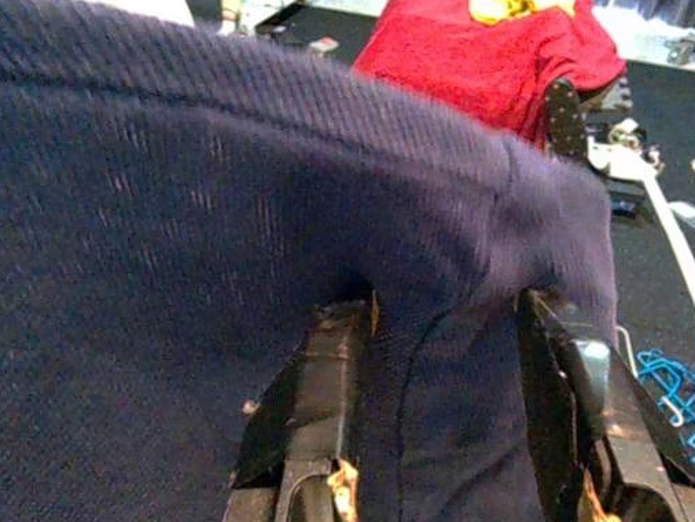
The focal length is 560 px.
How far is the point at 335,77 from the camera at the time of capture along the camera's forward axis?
80 millimetres

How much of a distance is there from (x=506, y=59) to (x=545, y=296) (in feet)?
3.405

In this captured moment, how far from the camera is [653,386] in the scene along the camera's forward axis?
959mm

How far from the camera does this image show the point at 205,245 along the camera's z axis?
85 mm

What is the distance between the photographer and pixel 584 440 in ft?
0.222

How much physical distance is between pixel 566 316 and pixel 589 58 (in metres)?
1.090

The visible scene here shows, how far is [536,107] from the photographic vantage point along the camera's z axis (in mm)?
990

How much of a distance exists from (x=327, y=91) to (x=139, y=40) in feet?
0.084

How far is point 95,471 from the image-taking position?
9.9 cm

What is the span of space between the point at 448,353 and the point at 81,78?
0.073 metres

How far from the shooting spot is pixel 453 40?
40.63 inches

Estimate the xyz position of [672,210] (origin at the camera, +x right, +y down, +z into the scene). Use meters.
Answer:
(0.781, -0.120, 1.278)

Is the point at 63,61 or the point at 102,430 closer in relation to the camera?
the point at 63,61

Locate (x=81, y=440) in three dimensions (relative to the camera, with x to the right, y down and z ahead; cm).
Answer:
(-4.4, 3.0, 9.6)

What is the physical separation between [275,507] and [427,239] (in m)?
0.047

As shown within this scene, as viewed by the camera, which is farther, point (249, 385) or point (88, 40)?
point (249, 385)

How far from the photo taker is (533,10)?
104.7 centimetres

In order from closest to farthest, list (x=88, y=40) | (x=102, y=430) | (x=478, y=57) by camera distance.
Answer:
(x=88, y=40) < (x=102, y=430) < (x=478, y=57)

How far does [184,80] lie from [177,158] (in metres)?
0.012

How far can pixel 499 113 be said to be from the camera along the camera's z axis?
1012mm

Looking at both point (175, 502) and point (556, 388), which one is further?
point (175, 502)

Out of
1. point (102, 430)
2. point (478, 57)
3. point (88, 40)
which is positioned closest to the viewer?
point (88, 40)

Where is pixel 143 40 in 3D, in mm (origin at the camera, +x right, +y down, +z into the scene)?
(-26, -28, 70)
